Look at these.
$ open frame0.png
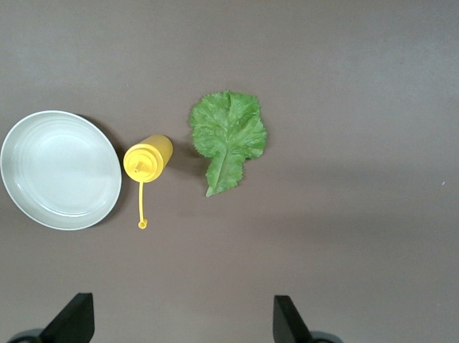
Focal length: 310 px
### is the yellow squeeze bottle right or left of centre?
left

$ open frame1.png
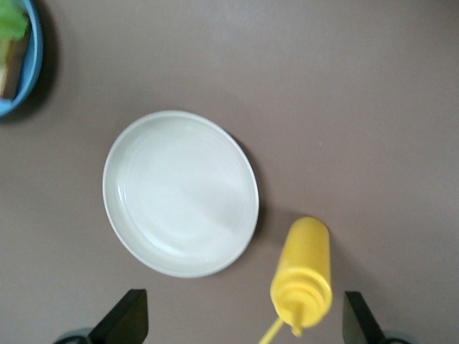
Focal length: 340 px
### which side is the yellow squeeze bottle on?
right

